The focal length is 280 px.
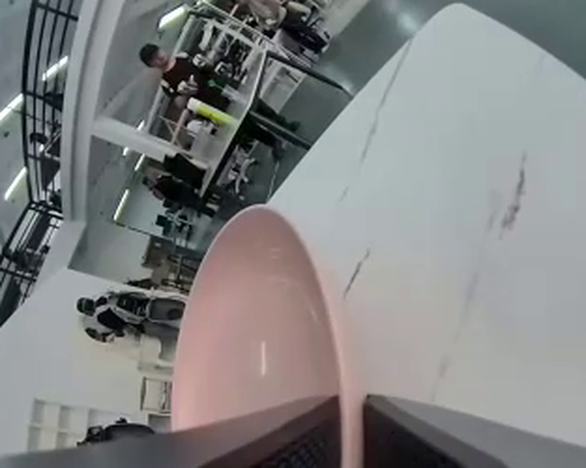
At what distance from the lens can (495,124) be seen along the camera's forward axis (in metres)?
0.14

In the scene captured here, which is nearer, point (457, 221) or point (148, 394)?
point (457, 221)

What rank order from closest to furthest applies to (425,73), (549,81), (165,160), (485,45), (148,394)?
(549,81) < (485,45) < (425,73) < (148,394) < (165,160)

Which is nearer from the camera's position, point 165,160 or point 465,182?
point 465,182

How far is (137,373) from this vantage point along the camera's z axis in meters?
3.20

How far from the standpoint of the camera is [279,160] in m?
3.06

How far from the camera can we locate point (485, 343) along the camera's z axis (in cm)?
10.3

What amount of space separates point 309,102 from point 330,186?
2992 millimetres

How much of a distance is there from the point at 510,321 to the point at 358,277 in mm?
114

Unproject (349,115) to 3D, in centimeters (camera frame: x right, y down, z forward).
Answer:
(5.7, -13.2, 30.0)

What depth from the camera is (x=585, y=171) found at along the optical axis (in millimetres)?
83

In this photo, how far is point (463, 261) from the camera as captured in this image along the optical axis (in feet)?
0.42

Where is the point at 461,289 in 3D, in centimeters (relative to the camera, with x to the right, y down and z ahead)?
(8.5, 2.7, 12.5)

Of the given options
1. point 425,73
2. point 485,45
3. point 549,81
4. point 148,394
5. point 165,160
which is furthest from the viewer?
point 165,160

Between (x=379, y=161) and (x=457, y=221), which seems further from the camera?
(x=379, y=161)

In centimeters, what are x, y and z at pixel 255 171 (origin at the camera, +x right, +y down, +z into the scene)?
(-50.1, -82.2, 380.4)

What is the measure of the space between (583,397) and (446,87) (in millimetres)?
212

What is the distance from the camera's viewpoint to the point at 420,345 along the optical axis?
5.33 inches

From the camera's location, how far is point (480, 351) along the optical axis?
104 millimetres

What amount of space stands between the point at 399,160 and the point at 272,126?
1262 mm

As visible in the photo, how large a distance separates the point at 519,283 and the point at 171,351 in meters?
4.05

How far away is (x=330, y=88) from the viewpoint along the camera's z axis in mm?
2591

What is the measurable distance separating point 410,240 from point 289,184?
24.0cm
